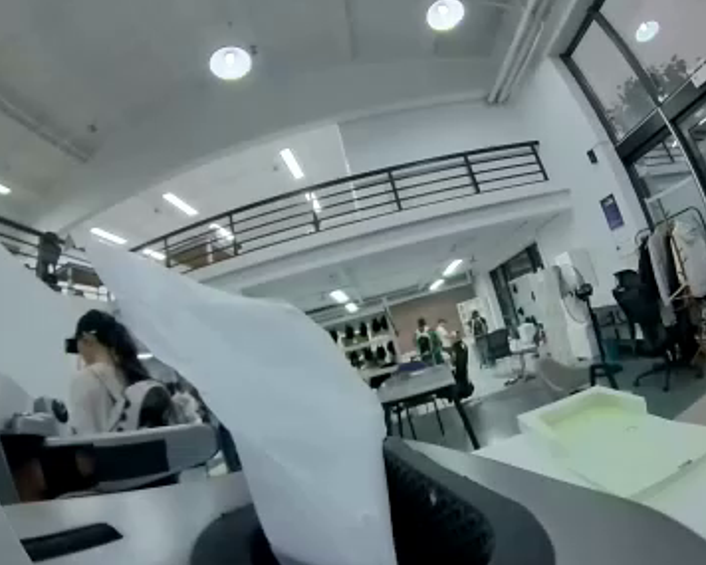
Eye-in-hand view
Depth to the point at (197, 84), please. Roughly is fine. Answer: approx. 419 centimetres
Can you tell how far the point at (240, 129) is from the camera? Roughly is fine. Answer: approx. 464 centimetres
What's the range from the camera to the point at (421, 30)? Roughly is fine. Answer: approx. 391 centimetres
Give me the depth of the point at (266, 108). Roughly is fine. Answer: approx. 456 centimetres
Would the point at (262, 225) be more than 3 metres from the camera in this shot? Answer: yep
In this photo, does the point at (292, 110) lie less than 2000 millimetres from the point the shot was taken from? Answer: nope
